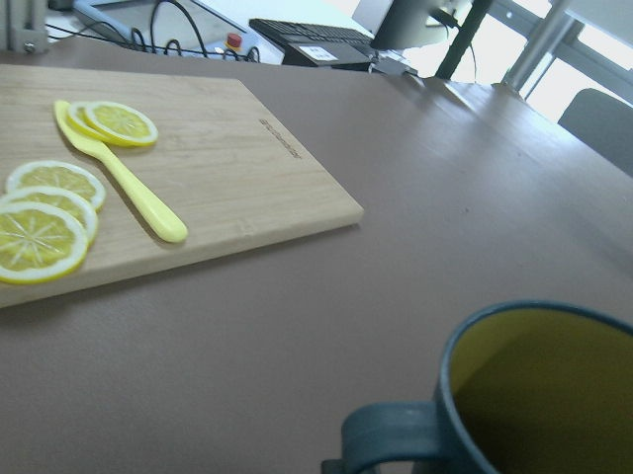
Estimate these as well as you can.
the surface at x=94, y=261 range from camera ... 0.279 m
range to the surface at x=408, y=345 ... 0.365 m
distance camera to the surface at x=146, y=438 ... 0.234 m
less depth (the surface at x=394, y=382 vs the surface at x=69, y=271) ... the surface at x=69, y=271
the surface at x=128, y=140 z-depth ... 0.363 m
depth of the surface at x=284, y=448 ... 0.261 m
